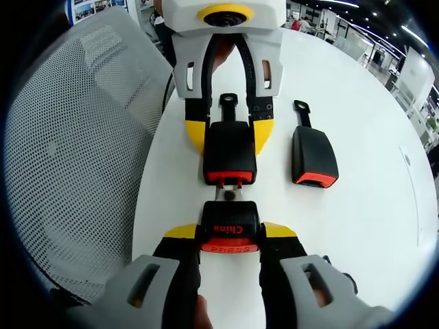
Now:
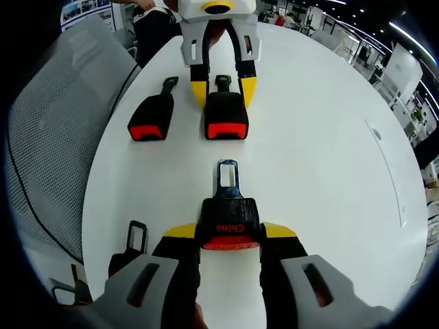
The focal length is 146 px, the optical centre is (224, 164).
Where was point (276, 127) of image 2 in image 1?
[346, 164]
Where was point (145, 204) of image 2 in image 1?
[237, 265]
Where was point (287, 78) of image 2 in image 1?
[340, 101]
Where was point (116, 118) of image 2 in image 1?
[161, 139]
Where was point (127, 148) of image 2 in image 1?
[193, 189]
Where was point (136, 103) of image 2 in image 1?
hidden
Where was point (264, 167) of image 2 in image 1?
[343, 210]
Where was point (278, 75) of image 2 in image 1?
[331, 97]
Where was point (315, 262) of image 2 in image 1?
on the gripper
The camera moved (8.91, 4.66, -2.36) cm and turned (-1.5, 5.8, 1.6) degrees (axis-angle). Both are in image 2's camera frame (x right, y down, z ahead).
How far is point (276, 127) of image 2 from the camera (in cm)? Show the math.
Same point in image 1: (346, 164)
Lens distortion: too large to triangulate
Depth: about 20.2 cm
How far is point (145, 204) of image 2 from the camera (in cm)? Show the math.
Same point in image 1: (237, 265)
Lens distortion: too large to triangulate
Depth: about 13.8 cm
